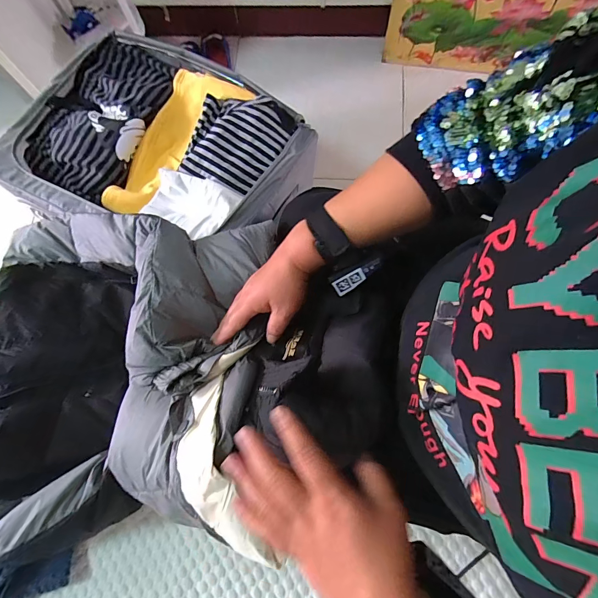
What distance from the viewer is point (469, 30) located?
1092mm

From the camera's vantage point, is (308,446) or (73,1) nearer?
(308,446)

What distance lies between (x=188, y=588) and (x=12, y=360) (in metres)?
0.421

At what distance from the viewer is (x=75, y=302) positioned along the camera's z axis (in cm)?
56.1

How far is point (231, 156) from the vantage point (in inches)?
27.56

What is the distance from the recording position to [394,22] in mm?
1114

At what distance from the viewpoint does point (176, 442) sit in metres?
0.374

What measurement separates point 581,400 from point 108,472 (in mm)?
481

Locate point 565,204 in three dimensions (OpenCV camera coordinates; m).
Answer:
(0.161, -0.057, 0.209)

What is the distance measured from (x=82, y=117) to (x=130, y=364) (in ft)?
1.982

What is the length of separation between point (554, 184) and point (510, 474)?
7.22 inches

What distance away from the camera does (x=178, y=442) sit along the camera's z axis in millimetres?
372

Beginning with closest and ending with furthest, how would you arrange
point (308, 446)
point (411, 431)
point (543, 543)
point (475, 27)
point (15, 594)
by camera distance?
point (543, 543) < point (308, 446) < point (411, 431) < point (15, 594) < point (475, 27)

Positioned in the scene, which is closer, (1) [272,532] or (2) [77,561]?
(1) [272,532]

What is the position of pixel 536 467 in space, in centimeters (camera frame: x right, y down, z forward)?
(12.9, 9.2, 18.8)

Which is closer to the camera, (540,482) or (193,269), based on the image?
(540,482)

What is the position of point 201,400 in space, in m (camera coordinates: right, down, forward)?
(-0.111, 0.116, 0.395)

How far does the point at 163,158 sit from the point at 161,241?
1.276 ft

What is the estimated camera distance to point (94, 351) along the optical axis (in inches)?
21.23

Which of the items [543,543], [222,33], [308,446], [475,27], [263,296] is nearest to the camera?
[543,543]

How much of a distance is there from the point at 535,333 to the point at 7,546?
55.8cm

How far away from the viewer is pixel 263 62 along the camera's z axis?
1.252 meters

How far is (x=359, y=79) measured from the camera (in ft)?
4.169
